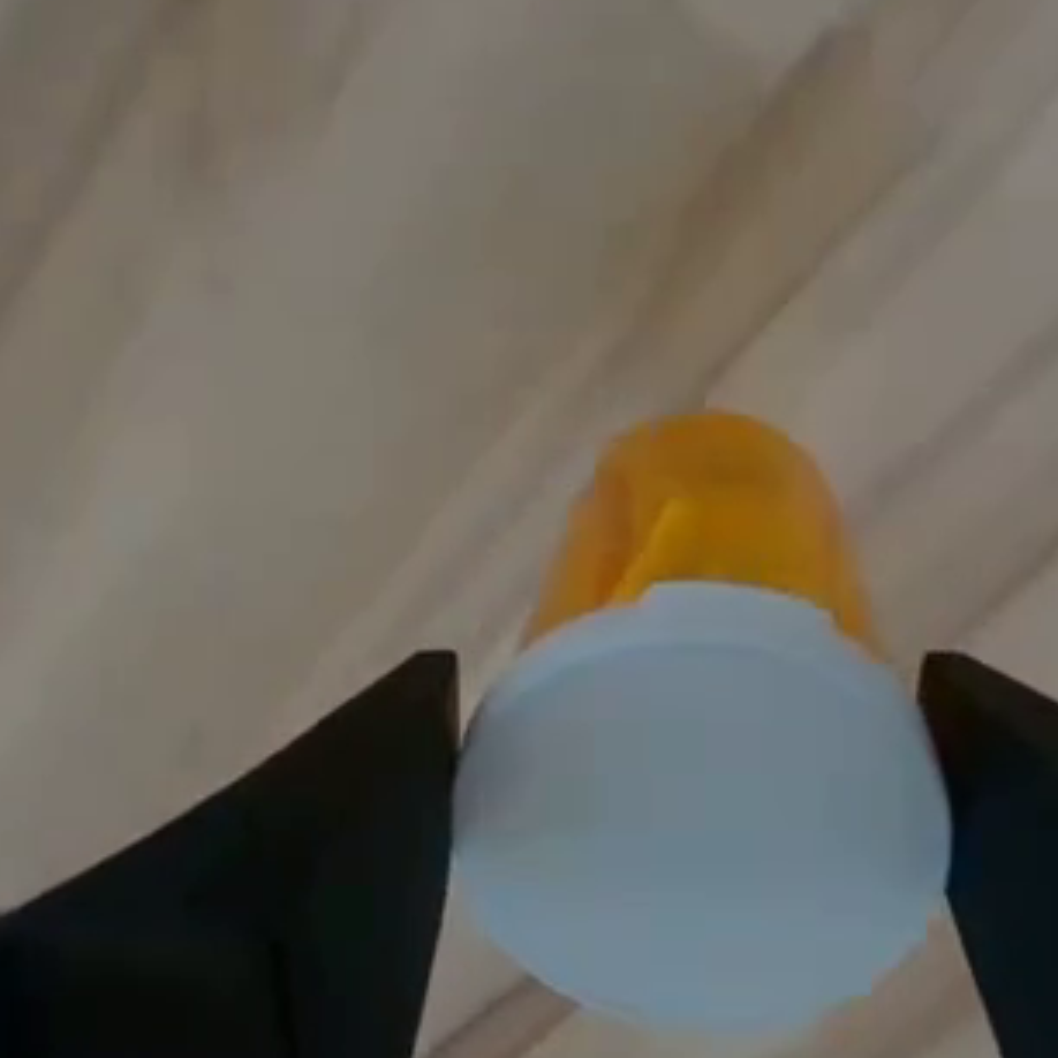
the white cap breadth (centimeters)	4.1
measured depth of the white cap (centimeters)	9.4
